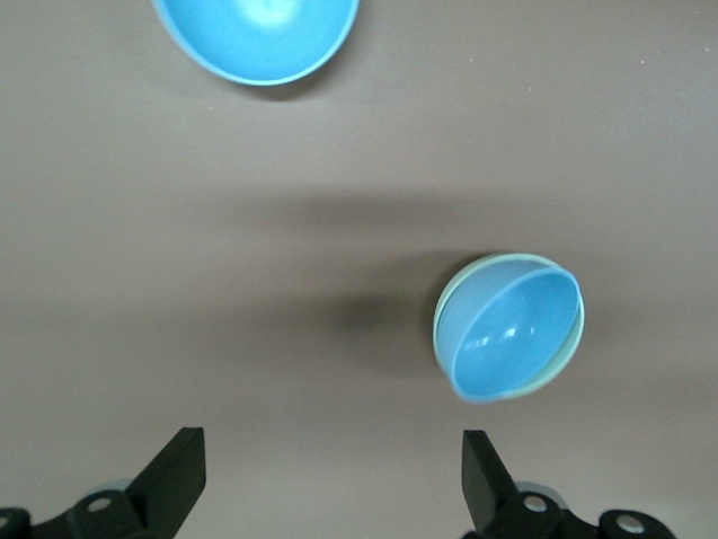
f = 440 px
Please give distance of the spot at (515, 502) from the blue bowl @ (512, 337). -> 0.320 m or so.
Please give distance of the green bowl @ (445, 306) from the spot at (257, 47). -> 0.252 m or so.
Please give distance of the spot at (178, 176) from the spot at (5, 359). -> 0.239 m or so.
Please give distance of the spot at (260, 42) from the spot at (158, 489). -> 0.318 m or so.
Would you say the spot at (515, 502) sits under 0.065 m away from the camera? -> no
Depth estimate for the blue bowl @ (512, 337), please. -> Looks like 0.407 m.
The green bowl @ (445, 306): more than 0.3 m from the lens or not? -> yes
